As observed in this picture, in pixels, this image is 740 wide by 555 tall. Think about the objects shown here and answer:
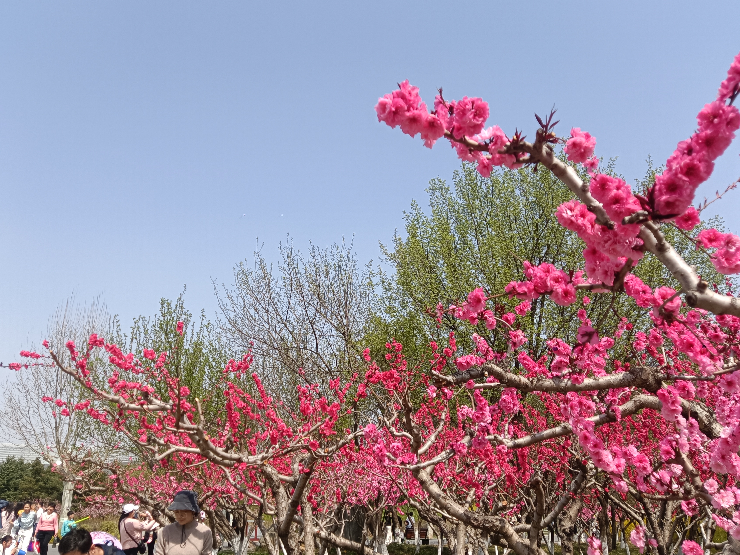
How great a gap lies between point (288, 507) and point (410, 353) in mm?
10453

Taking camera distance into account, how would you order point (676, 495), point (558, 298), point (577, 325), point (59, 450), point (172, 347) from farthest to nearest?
point (59, 450)
point (172, 347)
point (577, 325)
point (676, 495)
point (558, 298)

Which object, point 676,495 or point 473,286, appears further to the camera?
point 473,286

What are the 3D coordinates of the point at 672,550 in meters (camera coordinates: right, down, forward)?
(4.39, 3.98, 8.06)

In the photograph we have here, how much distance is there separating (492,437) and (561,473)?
6645mm

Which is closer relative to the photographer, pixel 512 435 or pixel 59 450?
pixel 512 435

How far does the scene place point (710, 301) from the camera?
219cm

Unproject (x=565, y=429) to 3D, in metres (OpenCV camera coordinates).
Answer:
(1.41, 1.10, 3.98)

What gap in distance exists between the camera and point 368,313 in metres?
17.9

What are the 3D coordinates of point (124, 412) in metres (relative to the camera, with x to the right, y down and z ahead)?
(-3.25, 1.79, 7.11)

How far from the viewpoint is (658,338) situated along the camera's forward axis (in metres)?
4.71

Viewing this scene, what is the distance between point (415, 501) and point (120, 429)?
15.6 feet

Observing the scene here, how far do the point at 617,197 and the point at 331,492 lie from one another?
41.9 feet

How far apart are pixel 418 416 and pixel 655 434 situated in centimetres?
462

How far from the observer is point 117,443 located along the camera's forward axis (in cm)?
2023

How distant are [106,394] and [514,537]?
4.24m

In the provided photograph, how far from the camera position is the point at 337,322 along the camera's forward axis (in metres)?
16.9

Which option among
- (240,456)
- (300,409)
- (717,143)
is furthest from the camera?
(300,409)

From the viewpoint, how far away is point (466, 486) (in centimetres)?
1095

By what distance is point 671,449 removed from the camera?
4566mm

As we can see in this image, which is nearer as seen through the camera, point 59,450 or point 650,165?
point 650,165

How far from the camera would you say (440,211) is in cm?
1697

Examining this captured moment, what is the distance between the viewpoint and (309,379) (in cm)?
1700
